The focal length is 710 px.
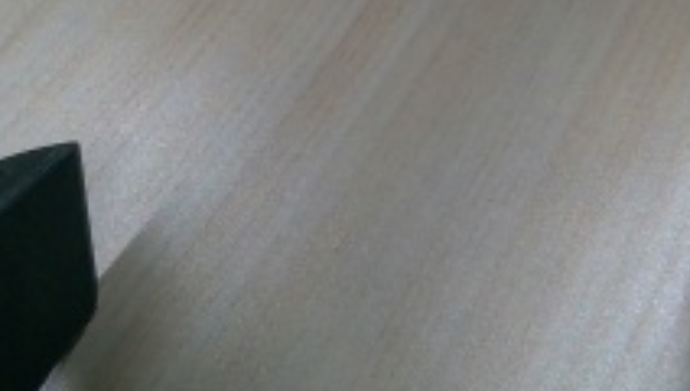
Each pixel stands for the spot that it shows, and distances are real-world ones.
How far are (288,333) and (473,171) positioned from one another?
1.41 inches

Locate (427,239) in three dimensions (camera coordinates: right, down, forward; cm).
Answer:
(1.2, 0.6, 10.3)

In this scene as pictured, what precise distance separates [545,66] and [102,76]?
0.235 feet

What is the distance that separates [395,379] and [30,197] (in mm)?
51

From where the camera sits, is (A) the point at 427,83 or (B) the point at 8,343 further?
(A) the point at 427,83

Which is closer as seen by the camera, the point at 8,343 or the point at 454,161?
the point at 8,343

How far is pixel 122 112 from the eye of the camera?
0.366 ft

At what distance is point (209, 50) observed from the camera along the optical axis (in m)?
0.115

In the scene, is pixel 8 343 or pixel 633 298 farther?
pixel 633 298

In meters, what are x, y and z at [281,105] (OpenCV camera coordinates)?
(-0.010, -0.014, 0.111)

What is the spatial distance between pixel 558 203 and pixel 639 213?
0.039 feet

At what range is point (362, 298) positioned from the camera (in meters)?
0.100

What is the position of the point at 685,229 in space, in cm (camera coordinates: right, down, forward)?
(5.0, 0.5, 10.2)

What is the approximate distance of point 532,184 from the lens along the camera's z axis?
105mm

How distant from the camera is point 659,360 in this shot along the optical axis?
9.6cm

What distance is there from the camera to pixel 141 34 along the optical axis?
0.117 m

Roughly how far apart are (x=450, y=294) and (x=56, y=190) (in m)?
0.053

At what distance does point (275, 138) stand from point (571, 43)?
0.167 ft

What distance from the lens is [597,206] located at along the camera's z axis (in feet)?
0.340

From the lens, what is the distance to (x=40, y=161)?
2.98 inches

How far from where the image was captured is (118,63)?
0.377 feet
